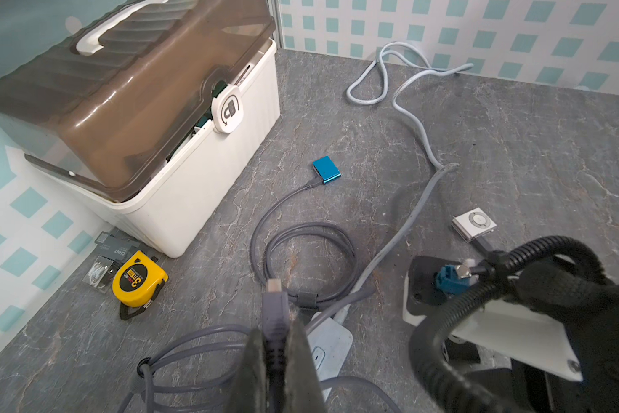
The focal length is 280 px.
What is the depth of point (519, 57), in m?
0.518
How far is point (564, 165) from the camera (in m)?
0.388
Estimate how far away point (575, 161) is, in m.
0.387
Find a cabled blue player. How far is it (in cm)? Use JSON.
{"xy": [327, 169], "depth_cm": 42.9}
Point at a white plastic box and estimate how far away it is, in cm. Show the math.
Pixel: (206, 186)
Endpoints: (61, 184), (276, 52)
Size in the image = √((276 - 61)² + (184 - 52)²) = 252 px
Physical size ≈ 32.6 cm
Depth = focal length × physical size / size in the image = 280 × 32.6 / 252 = 36.2 cm
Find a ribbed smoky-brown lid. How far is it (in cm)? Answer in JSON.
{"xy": [136, 72], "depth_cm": 26.1}
